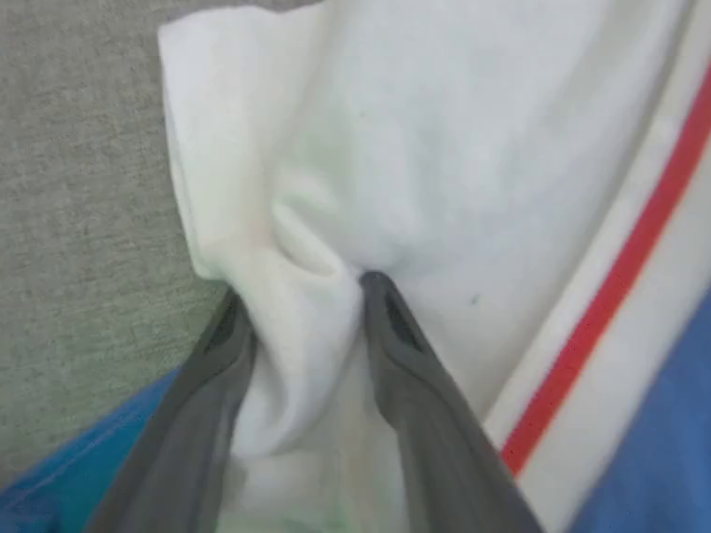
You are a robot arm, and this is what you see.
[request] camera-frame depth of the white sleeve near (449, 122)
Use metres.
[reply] About 0.108 m.
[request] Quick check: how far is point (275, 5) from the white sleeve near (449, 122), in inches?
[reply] Close to 2.0 in.
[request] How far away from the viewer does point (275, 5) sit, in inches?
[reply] Point (275, 5) sits about 4.1 in away.
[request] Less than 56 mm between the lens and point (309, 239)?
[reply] No
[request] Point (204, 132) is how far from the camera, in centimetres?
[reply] Looks like 10.3 cm.
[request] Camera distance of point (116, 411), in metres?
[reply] The depth is 0.095 m.
